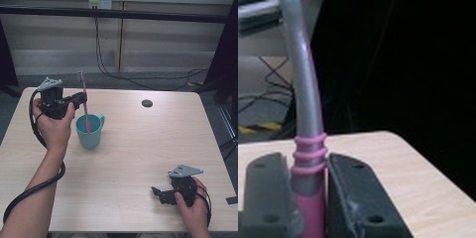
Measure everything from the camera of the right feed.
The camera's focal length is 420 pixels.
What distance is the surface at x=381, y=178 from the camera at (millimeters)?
The depth is 576 millimeters.
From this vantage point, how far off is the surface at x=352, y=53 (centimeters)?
Roughly 155.5 centimeters from the viewpoint.
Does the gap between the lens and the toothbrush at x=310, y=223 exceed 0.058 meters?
Yes.
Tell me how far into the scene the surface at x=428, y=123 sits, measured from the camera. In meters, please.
I'd estimate 1.445 meters.
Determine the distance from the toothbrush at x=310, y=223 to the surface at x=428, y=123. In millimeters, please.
Approximately 1366 millimeters.
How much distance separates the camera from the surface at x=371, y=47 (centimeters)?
Somewhere near 153.5 centimeters.
